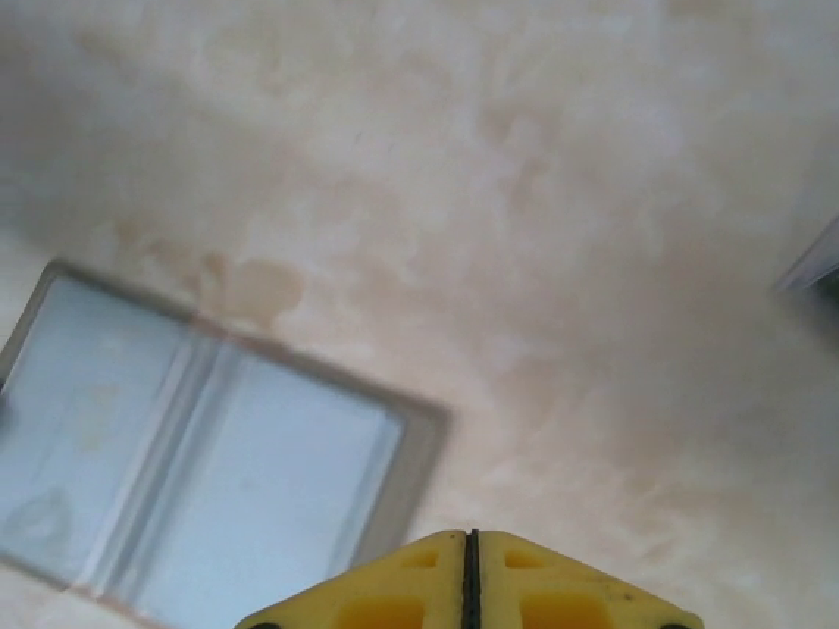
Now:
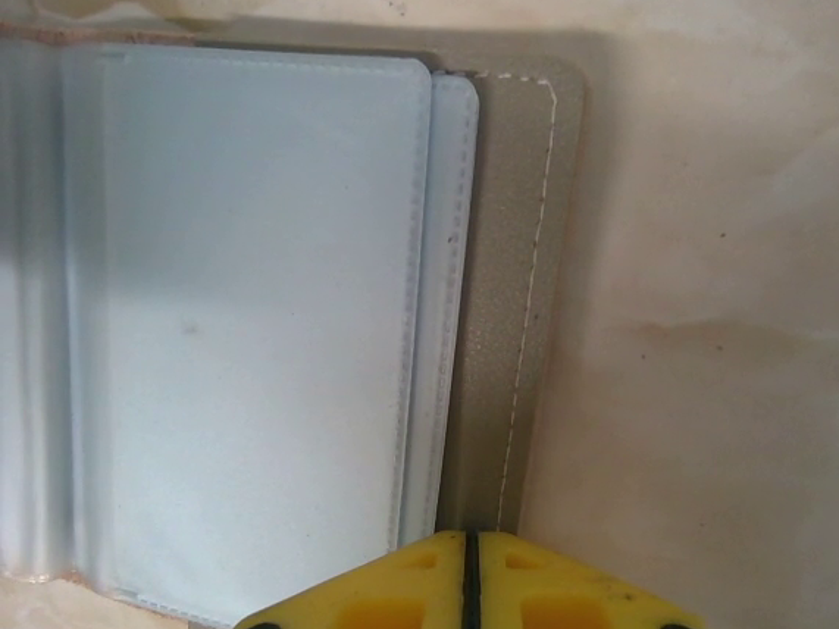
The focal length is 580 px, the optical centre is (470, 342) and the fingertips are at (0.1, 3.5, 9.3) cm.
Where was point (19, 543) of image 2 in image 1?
[92, 572]
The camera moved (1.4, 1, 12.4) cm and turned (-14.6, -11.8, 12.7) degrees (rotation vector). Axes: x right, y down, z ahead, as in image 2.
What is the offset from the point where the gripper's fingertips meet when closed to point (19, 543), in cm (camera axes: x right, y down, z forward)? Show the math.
Same point in image 1: (92, 572)
Lens distortion: small
With the camera's turn undone = (92, 572) rotated by (14.6, 11.8, -12.7) degrees = (297, 453)
Parallax in x = 297 - 19 = 278 px
Pixels from centre = 297 - 470 = -173 px
Depth = (focal length * move right - pixels from centre * move ahead) / parallax = (580 * 1.4 - (-173) * 12.4) / 278 = (812 - (-2145.2)) / 278 = 2957.2 / 278 = 10.6 cm
Right of the camera: about -8.4 cm
Down from the camera: about 3.7 cm
Offset = (right, down, depth) - fingertips = (-8.4, 3.7, 10.6) - (0.1, 3.5, 9.3) = (-8.5, 0.2, 1.3) cm
Between the fingers? no
